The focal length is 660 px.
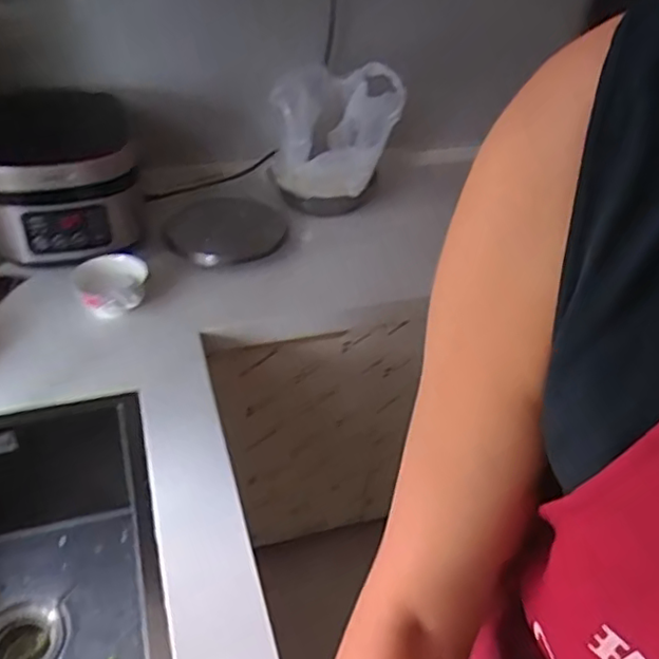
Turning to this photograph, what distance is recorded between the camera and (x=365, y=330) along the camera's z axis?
1.193m

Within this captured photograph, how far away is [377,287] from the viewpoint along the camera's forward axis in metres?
1.196

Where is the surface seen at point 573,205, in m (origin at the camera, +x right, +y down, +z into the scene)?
(0.081, -0.041, 0.217)

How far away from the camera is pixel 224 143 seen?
1408 millimetres

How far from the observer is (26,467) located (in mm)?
932

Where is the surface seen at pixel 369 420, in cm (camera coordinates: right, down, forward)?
(8.3, 19.1, 138.4)

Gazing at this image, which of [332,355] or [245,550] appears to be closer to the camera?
[245,550]

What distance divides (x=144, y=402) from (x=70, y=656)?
337 mm

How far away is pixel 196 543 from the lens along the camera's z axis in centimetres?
71.5

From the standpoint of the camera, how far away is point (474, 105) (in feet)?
4.854

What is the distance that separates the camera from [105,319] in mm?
1033

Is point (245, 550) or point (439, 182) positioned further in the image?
point (439, 182)

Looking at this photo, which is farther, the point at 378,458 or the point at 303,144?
the point at 378,458

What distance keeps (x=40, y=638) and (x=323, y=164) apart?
0.902m

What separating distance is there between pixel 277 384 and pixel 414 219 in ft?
1.468

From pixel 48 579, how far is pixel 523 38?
1377 millimetres

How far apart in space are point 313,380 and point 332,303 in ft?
0.581

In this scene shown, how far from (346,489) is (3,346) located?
0.857 m

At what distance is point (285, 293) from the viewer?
116.1 cm

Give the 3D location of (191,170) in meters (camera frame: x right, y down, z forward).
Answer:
(-0.284, -0.327, 1.359)

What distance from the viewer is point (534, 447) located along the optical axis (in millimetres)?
287

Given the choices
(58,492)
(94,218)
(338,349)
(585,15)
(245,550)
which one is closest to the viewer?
(245,550)

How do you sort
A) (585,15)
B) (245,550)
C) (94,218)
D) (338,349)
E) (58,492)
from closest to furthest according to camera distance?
(245,550)
(58,492)
(94,218)
(338,349)
(585,15)
